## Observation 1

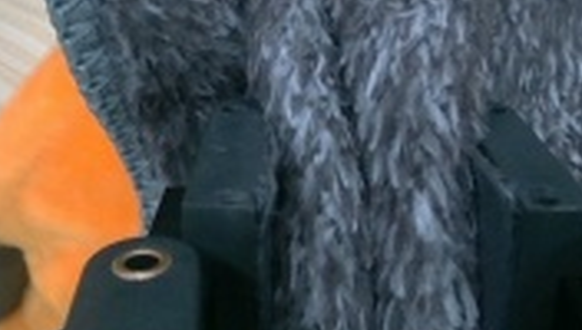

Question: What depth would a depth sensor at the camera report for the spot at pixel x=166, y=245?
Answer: 0.073 m

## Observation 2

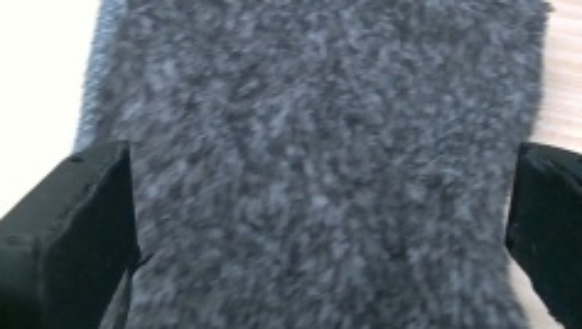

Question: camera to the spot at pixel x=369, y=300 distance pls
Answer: 0.125 m

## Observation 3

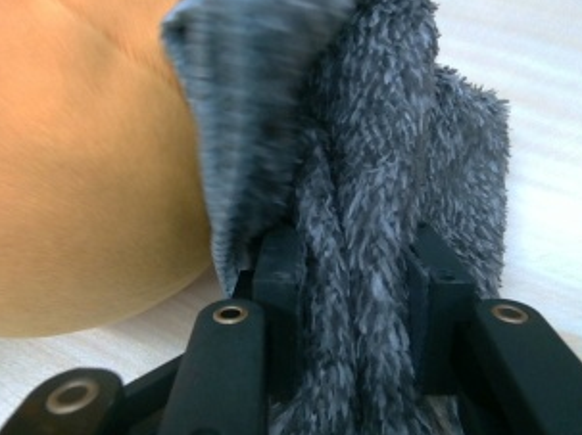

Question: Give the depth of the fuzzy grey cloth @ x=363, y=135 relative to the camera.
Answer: 0.089 m

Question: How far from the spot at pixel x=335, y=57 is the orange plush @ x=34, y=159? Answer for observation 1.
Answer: 0.053 m

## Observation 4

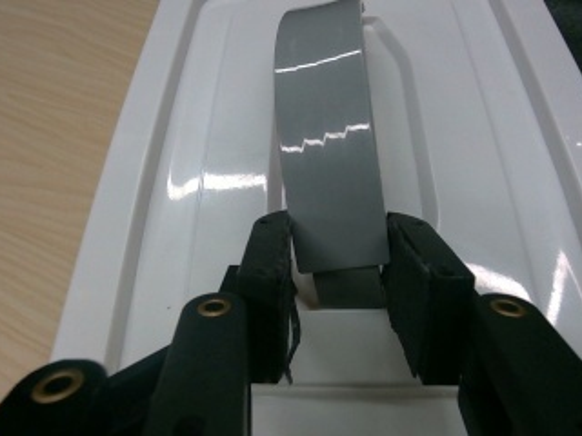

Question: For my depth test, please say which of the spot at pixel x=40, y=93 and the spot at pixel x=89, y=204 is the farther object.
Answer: the spot at pixel x=40, y=93

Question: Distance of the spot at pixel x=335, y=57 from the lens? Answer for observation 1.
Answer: 0.093 m

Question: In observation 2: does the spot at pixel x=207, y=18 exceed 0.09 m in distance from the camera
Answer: yes

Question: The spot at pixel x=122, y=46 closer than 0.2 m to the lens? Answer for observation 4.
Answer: no

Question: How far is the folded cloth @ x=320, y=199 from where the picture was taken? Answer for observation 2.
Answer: 0.135 m

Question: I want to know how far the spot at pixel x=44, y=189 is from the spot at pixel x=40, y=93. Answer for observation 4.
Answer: 0.114 m

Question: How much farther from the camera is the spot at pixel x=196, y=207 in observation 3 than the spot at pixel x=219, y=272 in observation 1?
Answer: 0.021 m

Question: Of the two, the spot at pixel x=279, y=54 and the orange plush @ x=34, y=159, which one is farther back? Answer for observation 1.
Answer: the orange plush @ x=34, y=159

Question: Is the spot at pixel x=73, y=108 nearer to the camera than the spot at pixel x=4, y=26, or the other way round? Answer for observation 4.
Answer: the spot at pixel x=73, y=108

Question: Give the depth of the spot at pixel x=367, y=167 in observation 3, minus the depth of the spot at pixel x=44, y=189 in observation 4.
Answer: -0.220 m

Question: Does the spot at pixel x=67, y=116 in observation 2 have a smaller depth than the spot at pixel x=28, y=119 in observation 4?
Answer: yes

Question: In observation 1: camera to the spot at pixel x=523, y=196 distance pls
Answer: 0.077 m

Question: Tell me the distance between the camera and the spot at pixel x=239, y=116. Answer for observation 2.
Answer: 0.148 m

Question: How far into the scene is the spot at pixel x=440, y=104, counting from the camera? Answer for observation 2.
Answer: 0.156 m

